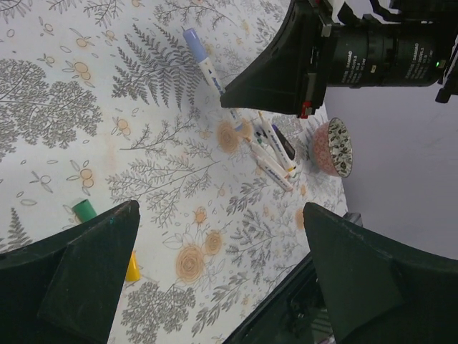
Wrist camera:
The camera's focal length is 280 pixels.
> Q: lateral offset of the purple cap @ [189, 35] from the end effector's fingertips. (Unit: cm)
Left 3.2 centimetres
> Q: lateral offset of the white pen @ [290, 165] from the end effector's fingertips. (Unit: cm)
Right 10.7 centimetres
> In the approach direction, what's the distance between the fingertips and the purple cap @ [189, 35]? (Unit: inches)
7.5 inches
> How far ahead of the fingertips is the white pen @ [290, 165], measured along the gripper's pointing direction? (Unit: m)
0.219 metres
